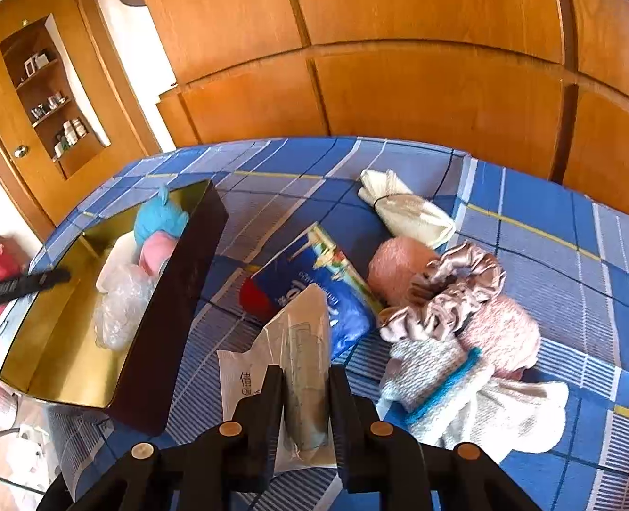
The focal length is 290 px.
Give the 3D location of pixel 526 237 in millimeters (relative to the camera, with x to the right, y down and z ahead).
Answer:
(201, -25, 223)

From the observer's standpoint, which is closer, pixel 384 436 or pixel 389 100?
pixel 384 436

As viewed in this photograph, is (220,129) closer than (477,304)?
No

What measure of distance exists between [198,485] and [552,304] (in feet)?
0.82

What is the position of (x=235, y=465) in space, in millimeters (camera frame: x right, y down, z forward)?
(-20, 52, 56)

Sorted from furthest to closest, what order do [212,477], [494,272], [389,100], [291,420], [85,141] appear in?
[85,141]
[389,100]
[494,272]
[291,420]
[212,477]

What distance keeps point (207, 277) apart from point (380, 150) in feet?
0.92

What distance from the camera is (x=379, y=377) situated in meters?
0.16

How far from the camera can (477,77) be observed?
0.28 metres

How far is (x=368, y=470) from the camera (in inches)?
2.20

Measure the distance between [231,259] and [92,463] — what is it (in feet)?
0.77

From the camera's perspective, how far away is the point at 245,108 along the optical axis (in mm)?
534

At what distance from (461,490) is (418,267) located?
13.6 centimetres

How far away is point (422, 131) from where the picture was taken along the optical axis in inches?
15.24

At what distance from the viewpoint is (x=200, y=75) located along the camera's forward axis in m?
0.52

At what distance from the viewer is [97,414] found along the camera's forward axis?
0.13 m

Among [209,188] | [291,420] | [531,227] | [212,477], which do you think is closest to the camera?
[212,477]

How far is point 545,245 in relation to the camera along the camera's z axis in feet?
0.70

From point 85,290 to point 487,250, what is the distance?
1.607 feet

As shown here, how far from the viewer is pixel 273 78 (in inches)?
17.81

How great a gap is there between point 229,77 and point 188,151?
22.4 cm

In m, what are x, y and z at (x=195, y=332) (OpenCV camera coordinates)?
(-0.098, 0.062, 0.218)
